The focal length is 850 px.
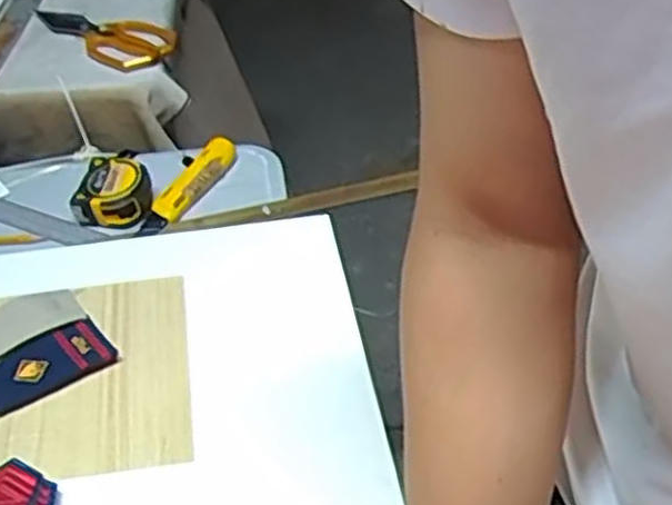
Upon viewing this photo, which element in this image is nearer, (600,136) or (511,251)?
(600,136)

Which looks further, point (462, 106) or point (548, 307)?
point (548, 307)

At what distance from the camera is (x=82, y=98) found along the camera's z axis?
3.140ft

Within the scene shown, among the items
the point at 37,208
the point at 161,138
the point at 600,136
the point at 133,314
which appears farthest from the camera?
the point at 161,138

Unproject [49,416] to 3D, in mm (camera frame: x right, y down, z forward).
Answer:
(-218, 125, 632)

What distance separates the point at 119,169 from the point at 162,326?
182 mm

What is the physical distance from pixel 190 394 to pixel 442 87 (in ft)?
1.24

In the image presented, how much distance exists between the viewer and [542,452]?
14.90 inches

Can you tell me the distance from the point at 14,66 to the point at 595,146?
0.93m

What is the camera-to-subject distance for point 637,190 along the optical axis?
0.27 metres

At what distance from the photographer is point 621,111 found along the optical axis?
0.848 feet

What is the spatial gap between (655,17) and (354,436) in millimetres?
446

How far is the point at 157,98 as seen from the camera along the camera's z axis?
3.371 ft

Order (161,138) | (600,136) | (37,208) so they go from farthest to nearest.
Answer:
1. (161,138)
2. (37,208)
3. (600,136)

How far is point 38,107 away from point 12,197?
0.20 meters

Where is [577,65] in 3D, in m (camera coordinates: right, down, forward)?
(0.072, -0.056, 0.260)

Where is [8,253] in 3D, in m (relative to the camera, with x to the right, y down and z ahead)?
(-0.305, 0.001, 0.774)

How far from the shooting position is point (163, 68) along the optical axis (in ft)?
3.44

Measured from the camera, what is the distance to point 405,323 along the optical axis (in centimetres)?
38.6

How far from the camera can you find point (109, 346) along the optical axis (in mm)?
675

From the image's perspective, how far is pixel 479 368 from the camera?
0.38m

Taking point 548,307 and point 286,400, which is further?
point 286,400

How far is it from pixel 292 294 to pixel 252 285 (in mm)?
43
